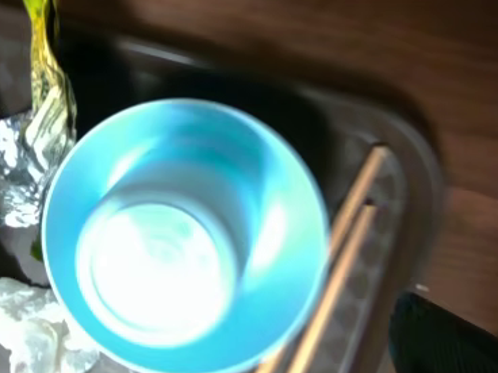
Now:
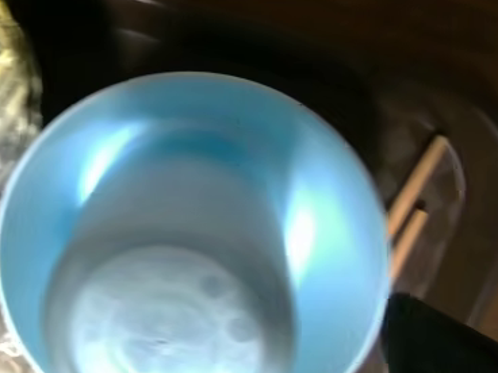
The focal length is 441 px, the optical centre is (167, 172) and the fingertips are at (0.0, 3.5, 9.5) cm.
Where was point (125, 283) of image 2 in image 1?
[131, 227]
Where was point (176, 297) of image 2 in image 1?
[162, 233]
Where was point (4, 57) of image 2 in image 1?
[52, 91]
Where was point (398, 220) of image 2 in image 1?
[350, 214]
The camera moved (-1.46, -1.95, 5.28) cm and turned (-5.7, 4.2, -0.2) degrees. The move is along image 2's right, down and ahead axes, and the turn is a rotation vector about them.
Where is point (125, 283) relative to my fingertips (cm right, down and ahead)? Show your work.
Match in image 1: (131, 227)
Lens distortion: small
With the camera's turn undone = (131, 227) rotated by (5.7, -4.2, 0.2) degrees = (98, 183)
Disparity in y = 183 - 283 = -100 px
Pixels from centre = 183 - 172 = 11 px
Depth = (focal length * move down - pixels from centre * move ahead) / disparity = (441 * (-1.95) - 11 * 5.28) / (-100) = (-859.95 - 58.08) / (-100) = -918.03 / (-100) = 9.2 cm
Right of the camera = (x - centre x) * depth / focal length = (125 - 167) * 9.2 / 441 = -0.9 cm
Down from the camera = (y - centre y) * depth / focal length = (283 - 172) * 9.2 / 441 = 2.3 cm
Offset = (right, down, depth) - fingertips = (-0.9, 2.3, 9.2) - (0.0, 3.5, 9.5) = (-0.9, -1.2, -0.3) cm
Between the fingers? maybe
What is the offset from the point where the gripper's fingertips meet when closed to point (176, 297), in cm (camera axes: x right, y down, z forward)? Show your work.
Match in image 1: (162, 233)
Lens distortion: small
With the camera's turn undone = (162, 233) rotated by (5.7, -4.2, 0.2) degrees = (130, 189)
Disparity in y = 189 - 297 = -108 px
Pixels from centre = 189 - 172 = 17 px
Depth = (focal length * move down - pixels from centre * move ahead) / disparity = (441 * (-1.95) - 17 * 5.28) / (-108) = (-859.95 - 89.76) / (-108) = -949.71 / (-108) = 8.8 cm
Right of the camera = (x - centre x) * depth / focal length = (176 - 167) * 8.8 / 441 = 0.2 cm
Down from the camera = (y - centre y) * depth / focal length = (297 - 172) * 8.8 / 441 = 2.5 cm
Offset = (right, down, depth) - fingertips = (0.2, 2.5, 8.8) - (0.0, 3.5, 9.5) = (0.2, -1.0, -0.7) cm
Between the fingers? maybe
